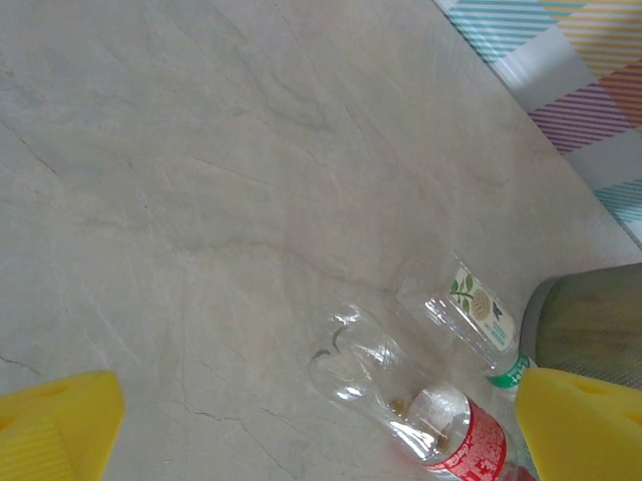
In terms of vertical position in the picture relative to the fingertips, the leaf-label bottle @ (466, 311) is further up.
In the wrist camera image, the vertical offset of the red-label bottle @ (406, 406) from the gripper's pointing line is 18.9 cm down.
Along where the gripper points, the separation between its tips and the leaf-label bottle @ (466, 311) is 17.2 cm.
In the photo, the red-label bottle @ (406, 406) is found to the right of the gripper.
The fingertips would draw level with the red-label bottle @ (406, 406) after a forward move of 16.1 cm.
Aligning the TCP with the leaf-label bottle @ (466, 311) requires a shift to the right.
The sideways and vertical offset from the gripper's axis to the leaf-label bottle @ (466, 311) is 11.3 cm right and 10.3 cm down.
